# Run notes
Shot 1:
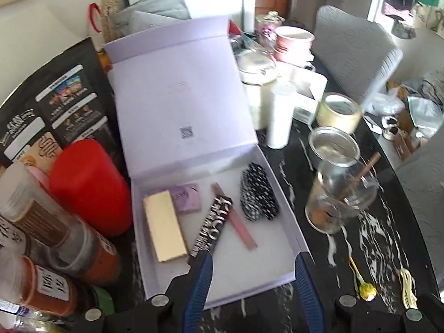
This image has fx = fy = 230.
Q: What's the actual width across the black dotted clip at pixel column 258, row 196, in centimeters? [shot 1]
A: That'd be about 5.4cm.
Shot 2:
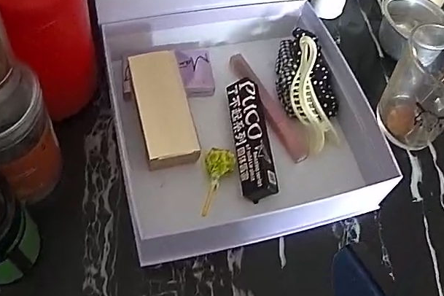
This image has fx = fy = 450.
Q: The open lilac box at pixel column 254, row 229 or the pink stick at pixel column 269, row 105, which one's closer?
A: The open lilac box is nearer the lens.
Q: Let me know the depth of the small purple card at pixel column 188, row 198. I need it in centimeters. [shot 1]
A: Approximately 37.5cm.
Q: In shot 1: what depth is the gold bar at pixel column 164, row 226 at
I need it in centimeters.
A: Estimated at 31.7cm.
